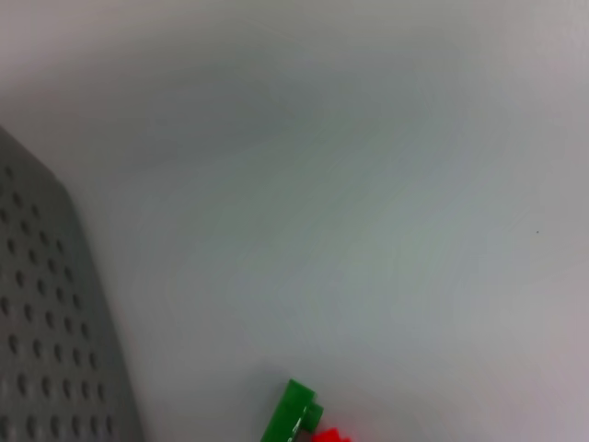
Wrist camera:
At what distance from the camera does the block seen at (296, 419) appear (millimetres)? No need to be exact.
182 mm
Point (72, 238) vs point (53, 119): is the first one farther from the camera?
no
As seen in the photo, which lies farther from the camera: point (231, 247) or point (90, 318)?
point (231, 247)
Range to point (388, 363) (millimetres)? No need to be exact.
197 mm
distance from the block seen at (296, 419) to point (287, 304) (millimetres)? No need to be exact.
42 mm
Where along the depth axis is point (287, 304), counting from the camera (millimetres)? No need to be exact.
208 mm
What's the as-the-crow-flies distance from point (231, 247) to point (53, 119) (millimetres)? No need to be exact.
102 mm
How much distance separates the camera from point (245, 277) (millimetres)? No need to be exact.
213 mm
